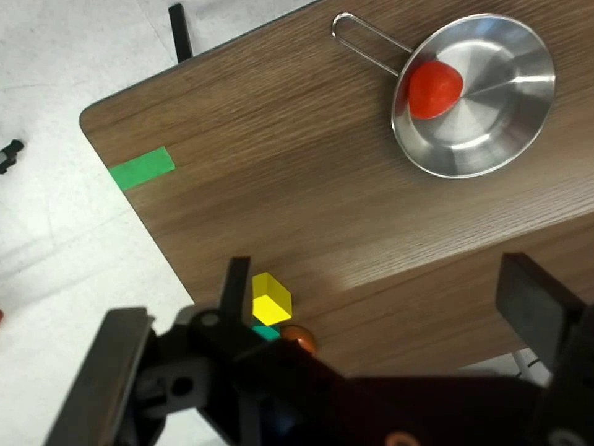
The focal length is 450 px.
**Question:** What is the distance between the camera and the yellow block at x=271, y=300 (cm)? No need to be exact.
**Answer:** 45 centimetres

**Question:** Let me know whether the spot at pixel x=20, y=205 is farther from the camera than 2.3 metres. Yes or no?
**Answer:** no

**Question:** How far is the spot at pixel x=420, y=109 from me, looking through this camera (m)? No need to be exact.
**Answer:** 0.38 metres

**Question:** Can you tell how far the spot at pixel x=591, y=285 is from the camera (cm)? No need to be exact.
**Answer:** 50 centimetres

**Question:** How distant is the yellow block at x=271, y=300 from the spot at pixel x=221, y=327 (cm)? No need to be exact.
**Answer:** 35 centimetres

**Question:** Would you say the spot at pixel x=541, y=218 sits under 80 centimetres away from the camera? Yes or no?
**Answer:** yes

